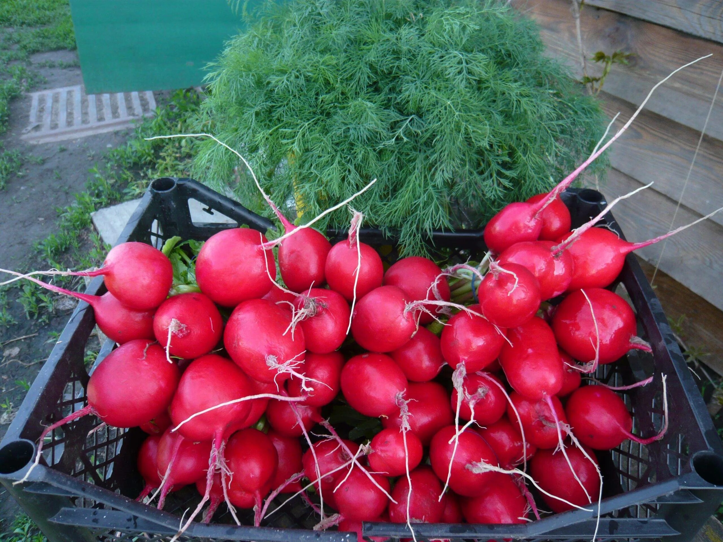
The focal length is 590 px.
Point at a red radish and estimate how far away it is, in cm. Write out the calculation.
Pixel: (596, 326)
Edge pixels: (554, 313), (649, 345)
Size in the image = sqrt((649 - 554)**2 + (345 - 313)**2) = 100 px
True size ~ 5.3 cm
Depth = focal length * true size / size in the image = 590 * 5.3 / 100 = 31.3 cm
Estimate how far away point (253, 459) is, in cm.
29.7
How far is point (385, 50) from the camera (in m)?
0.370
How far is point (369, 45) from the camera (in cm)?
37.3
